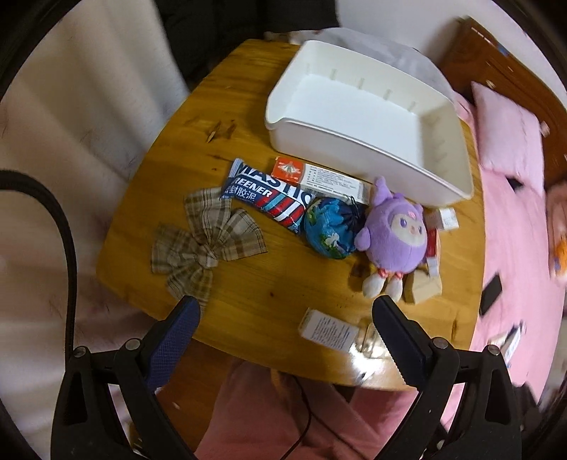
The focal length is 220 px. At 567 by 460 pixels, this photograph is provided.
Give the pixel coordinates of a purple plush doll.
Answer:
[393,234]

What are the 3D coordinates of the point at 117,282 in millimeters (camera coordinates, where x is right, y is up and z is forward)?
(-215, -59, 219)

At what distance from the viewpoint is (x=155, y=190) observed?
0.262 m

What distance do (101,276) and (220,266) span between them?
6.77 inches

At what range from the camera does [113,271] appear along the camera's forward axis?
220 mm

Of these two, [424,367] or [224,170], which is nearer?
[424,367]

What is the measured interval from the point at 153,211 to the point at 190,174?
0.075 metres

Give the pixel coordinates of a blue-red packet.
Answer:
(269, 195)

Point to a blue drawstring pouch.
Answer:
(330,226)

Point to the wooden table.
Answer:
(269, 290)

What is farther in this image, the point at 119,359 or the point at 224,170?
the point at 224,170

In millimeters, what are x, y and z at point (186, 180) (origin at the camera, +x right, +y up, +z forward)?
(-135, 79, 280)

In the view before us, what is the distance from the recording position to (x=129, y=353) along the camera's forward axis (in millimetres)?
58

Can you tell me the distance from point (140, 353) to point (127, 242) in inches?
9.16

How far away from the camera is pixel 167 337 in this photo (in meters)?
0.074

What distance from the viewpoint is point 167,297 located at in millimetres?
238

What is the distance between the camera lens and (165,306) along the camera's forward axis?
235mm

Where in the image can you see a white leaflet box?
[328, 329]

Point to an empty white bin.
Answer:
(372,117)

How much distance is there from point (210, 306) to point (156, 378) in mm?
191

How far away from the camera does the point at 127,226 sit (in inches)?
9.40

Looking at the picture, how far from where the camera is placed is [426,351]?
0.061 metres
